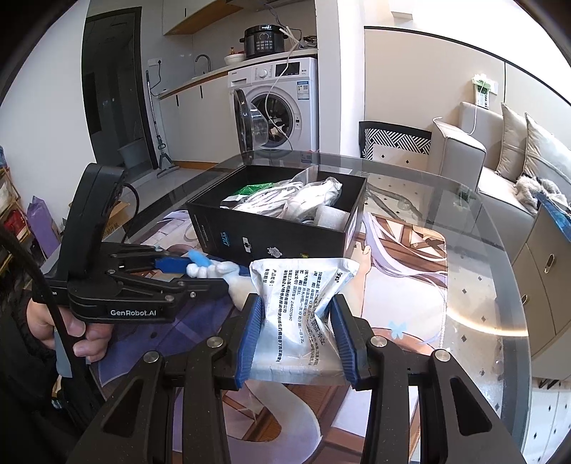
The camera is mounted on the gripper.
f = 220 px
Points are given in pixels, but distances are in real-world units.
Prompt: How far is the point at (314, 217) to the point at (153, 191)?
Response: 76.7 inches

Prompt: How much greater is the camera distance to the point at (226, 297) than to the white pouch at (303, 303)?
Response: 3.5 inches

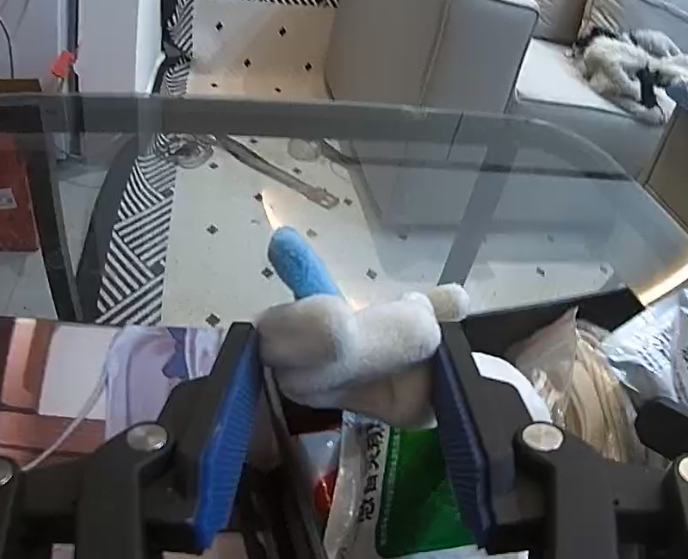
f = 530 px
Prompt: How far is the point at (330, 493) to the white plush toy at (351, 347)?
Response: 3.8 inches

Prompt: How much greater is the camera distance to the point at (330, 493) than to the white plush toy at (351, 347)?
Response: 2.8 inches

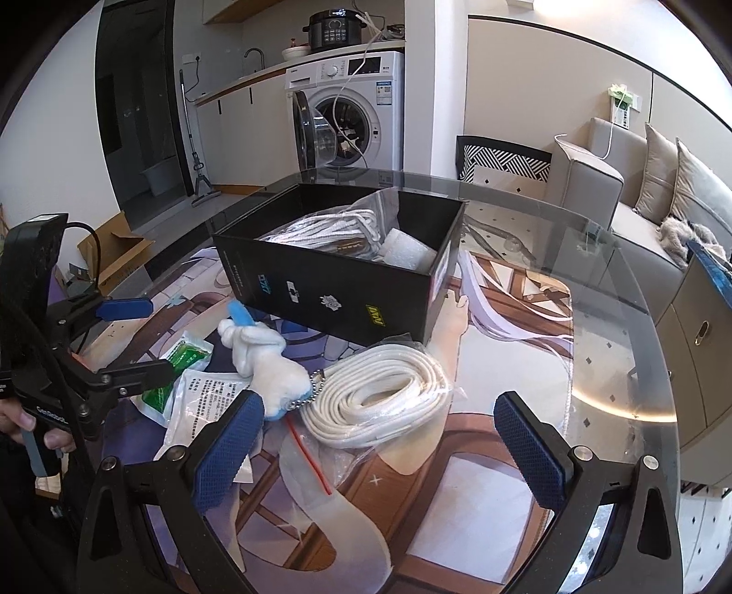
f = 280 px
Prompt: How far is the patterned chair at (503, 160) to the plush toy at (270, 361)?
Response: 63.2 inches

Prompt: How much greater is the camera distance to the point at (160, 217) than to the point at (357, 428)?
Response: 59.0 inches

